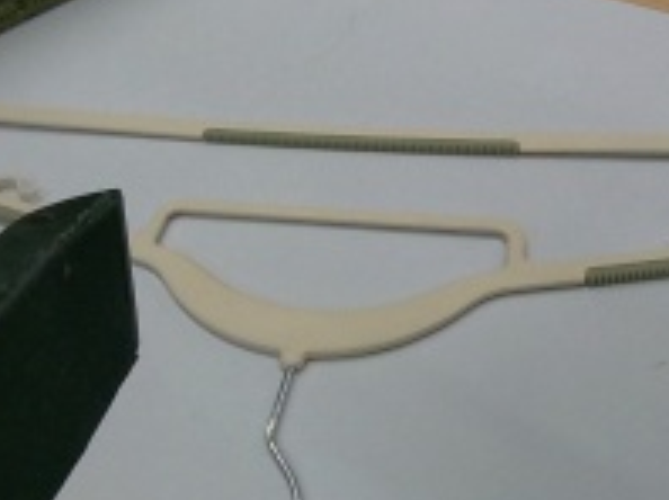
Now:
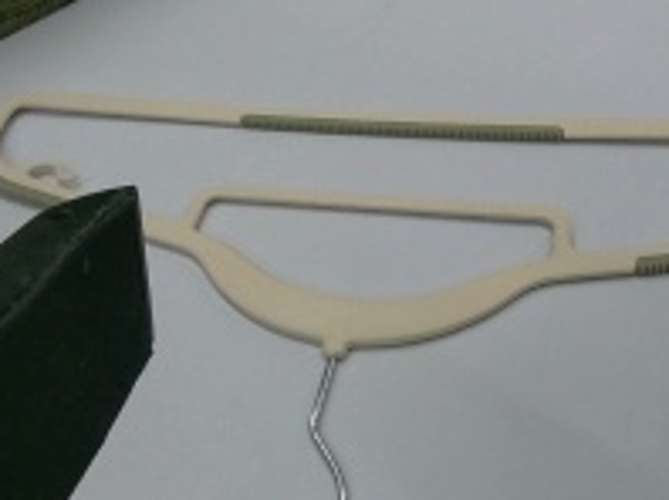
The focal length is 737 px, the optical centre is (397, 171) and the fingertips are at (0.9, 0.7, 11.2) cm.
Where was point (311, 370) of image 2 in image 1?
[268, 381]
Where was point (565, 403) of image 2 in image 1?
[517, 411]
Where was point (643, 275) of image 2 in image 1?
[593, 285]
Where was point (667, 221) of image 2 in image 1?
[617, 232]
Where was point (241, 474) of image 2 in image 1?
[198, 484]
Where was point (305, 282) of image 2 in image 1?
[265, 294]
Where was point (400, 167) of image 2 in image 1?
[360, 180]
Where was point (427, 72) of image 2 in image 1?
[388, 87]
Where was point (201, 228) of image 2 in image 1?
[162, 241]
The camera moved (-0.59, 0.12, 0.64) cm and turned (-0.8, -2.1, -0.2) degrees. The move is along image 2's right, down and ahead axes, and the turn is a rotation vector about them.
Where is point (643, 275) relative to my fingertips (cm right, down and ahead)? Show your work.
Match in image 1: (593, 285)
Lens distortion: small
With the camera's turn undone = (593, 285) rotated by (0.8, 2.1, 0.2) degrees = (621, 276)
Parallax in x = 621 - 643 = -22 px
Pixels from centre = 621 - 397 = 224 px
Depth = (focal length * move right - pixels from centre * move ahead) / parallax = (737 * (-0.59) - 224 * 0.64) / (-22) = (-434.83 - 143.36) / (-22) = -578.19 / (-22) = 26.3 cm
Right of the camera = (x - centre x) * depth / focal length = (643 - 397) * 26.3 / 737 = 8.8 cm
Down from the camera = (y - centre y) * depth / focal length = (275 - 171) * 26.3 / 737 = 3.7 cm
From the fingertips = (right, down, depth) - fingertips = (8.8, 3.7, 26.3) - (0.9, 0.7, 11.2) = (7.9, 3.0, 15.1) cm
Is that point where the fingertips would close? no
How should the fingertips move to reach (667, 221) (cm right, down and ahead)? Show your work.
Match in image 1: (617, 232)
Lens distortion: small
With the camera's turn undone = (617, 232) rotated by (0.8, 2.1, 0.2) degrees = (646, 223)
Parallax in x = 646 - 667 = -21 px
Pixels from centre = 646 - 397 = 249 px
Depth = (focal length * move right - pixels from centre * move ahead) / parallax = (737 * (-0.59) - 249 * 0.64) / (-21) = (-434.83 - 159.36) / (-21) = -594.19 / (-21) = 28.3 cm
Right of the camera = (x - centre x) * depth / focal length = (667 - 397) * 28.3 / 737 = 10.4 cm
Down from the camera = (y - centre y) * depth / focal length = (221 - 171) * 28.3 / 737 = 1.9 cm
From the fingertips = (right, down, depth) - fingertips = (10.4, 1.9, 28.3) - (0.9, 0.7, 11.2) = (9.5, 1.2, 17.1) cm
Is that point where the fingertips would close? no
